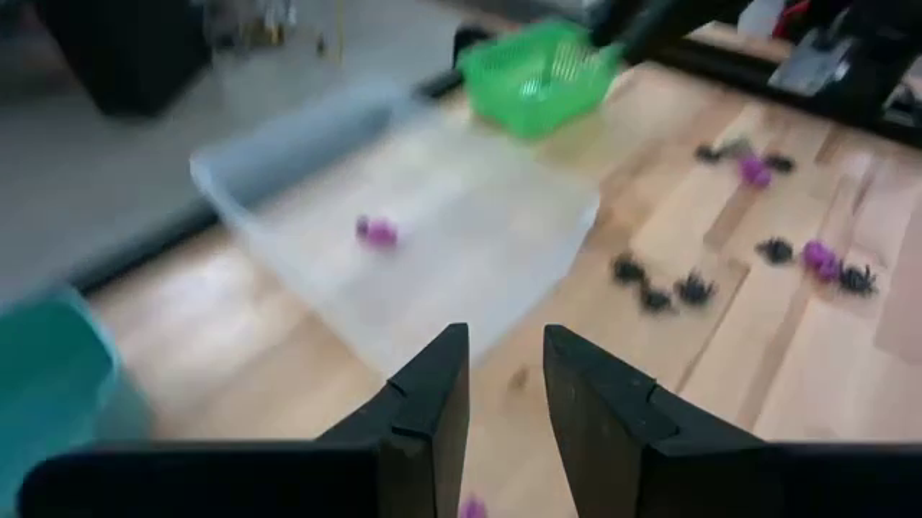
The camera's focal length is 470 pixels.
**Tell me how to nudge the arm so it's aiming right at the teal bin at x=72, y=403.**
25.5 centimetres to the left, 12.5 centimetres down

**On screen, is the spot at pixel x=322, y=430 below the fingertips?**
yes

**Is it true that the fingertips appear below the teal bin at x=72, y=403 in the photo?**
no

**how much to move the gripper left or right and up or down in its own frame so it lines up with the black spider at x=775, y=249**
24.1 centimetres to the right, 6.3 centimetres down

